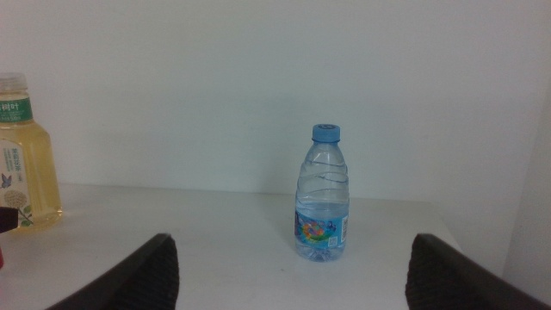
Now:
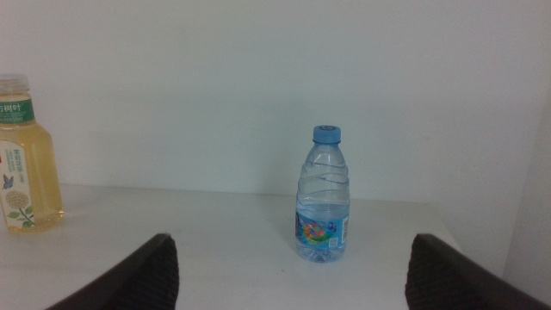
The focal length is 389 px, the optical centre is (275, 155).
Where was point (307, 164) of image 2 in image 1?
[307, 163]
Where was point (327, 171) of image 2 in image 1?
[326, 170]
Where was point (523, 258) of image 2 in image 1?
[522, 257]
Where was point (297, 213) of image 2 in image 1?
[296, 212]
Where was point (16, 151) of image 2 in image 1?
[15, 150]
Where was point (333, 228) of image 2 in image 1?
[333, 227]
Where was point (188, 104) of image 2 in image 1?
[187, 103]
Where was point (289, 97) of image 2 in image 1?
[289, 96]
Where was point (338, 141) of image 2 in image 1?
[338, 140]
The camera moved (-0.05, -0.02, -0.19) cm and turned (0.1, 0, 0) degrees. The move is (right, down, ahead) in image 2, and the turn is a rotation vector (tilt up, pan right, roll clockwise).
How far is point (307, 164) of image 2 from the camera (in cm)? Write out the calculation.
Same point in image 1: (307, 163)
Lens distortion: small
Without the rotation = (307, 163) rotated by (-0.1, 0, 0) degrees = (307, 164)
Disparity in x = 307 − 307 = 0 px, too small to triangulate
Depth ≈ 46.2 cm
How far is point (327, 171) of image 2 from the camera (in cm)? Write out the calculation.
Same point in image 1: (326, 170)
Lens distortion: small
Without the rotation = (326, 170) rotated by (-0.1, 0, 0) degrees = (326, 171)
Disparity in x = 326 − 327 = -1 px, too small to triangulate
Depth ≈ 45.3 cm
